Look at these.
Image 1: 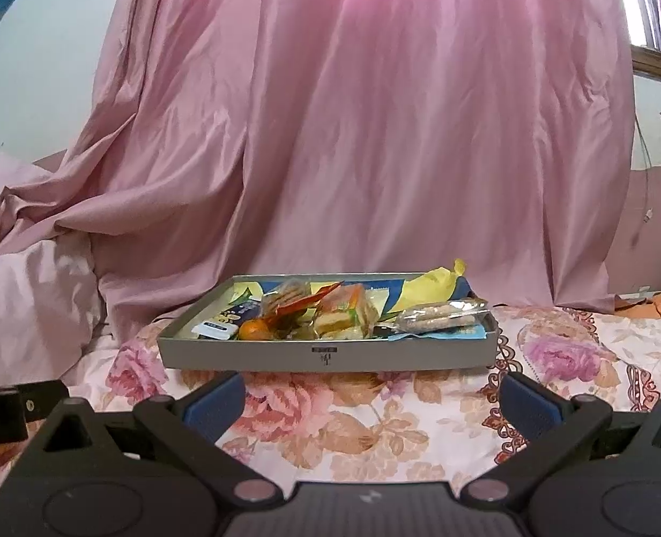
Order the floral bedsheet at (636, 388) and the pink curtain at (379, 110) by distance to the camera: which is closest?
The floral bedsheet.
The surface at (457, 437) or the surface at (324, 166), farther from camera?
The surface at (324, 166).
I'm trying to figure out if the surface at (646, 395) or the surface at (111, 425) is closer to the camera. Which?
The surface at (111, 425).
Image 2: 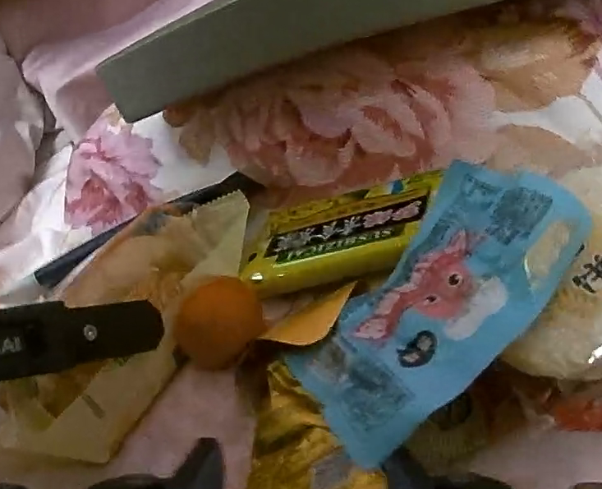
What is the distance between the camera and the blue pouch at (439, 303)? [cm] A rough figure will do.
Approximately 15 cm.
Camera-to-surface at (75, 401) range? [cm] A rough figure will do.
Approximately 20 cm.
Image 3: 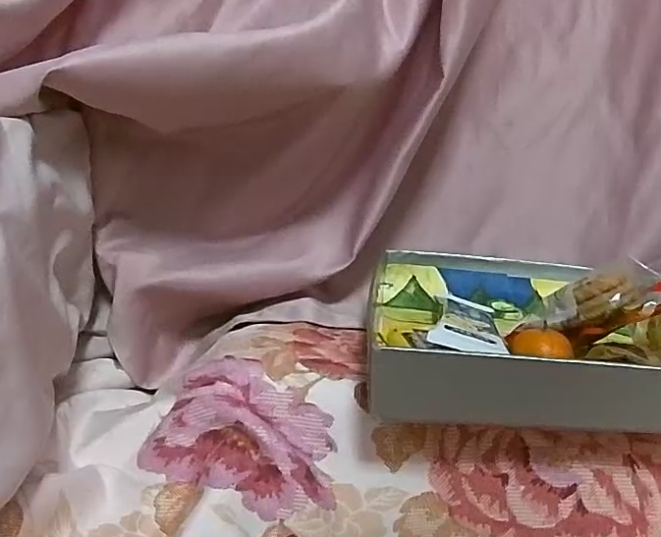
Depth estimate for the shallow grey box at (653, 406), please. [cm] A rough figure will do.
Approximately 32 cm.
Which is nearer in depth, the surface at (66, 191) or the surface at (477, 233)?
The surface at (66, 191).
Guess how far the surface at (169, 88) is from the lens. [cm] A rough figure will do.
Approximately 42 cm.
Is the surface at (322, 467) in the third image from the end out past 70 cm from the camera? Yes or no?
No.
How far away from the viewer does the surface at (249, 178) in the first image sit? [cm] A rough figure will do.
Approximately 57 cm.
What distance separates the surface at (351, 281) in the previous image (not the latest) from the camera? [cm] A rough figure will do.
Approximately 23 cm.
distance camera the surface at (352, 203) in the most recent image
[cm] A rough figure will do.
Approximately 56 cm.
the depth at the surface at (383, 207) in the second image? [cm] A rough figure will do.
Approximately 24 cm.
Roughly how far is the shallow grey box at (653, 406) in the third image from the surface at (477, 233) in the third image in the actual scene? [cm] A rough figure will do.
Approximately 33 cm.
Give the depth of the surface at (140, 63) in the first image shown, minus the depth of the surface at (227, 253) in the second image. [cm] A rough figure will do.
30 cm.
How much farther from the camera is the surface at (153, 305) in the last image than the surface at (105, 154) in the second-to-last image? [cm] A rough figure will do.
10 cm.
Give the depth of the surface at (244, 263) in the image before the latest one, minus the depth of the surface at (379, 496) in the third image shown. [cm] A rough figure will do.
-10 cm.
